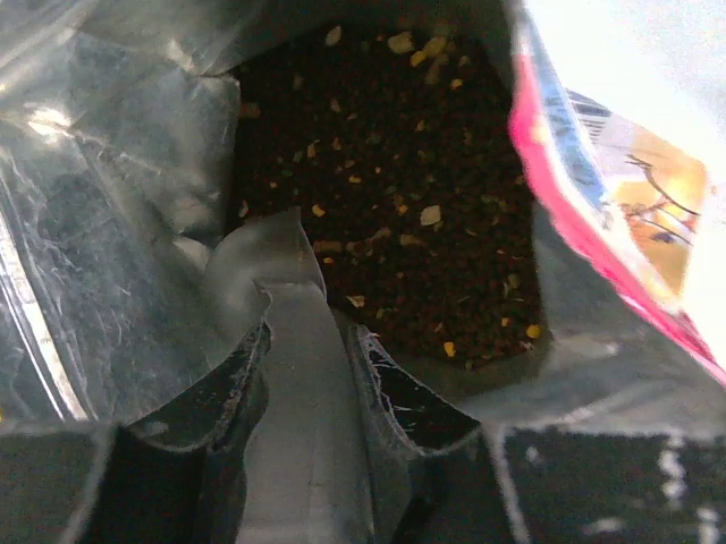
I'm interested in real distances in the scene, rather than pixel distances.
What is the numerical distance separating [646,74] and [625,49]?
0.91 inches

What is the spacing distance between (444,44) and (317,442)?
27.0cm

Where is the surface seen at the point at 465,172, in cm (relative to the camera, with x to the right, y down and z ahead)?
(6.1, -6.0, 30.3)

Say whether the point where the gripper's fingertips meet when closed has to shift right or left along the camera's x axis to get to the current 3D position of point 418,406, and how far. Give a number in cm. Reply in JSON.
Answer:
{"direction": "right", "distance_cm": 2.5}

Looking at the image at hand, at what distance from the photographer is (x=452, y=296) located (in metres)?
0.307

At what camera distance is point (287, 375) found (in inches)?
4.55

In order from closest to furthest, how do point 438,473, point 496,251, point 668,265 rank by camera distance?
point 438,473 → point 668,265 → point 496,251

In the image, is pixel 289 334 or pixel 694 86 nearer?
pixel 289 334

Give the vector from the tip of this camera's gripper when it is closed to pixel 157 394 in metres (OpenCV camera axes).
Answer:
(-0.059, 0.027, 0.022)

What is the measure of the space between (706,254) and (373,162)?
0.256 meters

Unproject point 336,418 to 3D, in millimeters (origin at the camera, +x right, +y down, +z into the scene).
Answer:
(-6, 32, 107)

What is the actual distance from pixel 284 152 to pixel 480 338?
0.172 metres

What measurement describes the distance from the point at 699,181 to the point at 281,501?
214 mm

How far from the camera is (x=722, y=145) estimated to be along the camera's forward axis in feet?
1.199

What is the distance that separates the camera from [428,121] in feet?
1.003

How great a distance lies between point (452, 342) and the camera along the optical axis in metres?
0.308

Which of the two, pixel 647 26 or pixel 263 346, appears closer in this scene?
pixel 263 346

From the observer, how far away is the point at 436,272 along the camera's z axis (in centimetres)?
30.9

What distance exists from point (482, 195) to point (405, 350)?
0.352ft

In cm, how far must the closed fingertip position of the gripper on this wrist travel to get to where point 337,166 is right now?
18.9

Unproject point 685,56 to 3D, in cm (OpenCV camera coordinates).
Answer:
(22.7, -15.3, 36.3)

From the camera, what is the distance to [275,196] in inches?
12.69

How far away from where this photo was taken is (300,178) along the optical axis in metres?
0.320

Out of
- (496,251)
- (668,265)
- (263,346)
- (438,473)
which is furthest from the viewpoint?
(496,251)

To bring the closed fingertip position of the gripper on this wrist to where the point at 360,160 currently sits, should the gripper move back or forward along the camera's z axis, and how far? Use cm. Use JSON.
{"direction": "forward", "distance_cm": 16.6}

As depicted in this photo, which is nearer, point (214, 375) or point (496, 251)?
point (214, 375)

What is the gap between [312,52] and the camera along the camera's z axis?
0.311 metres
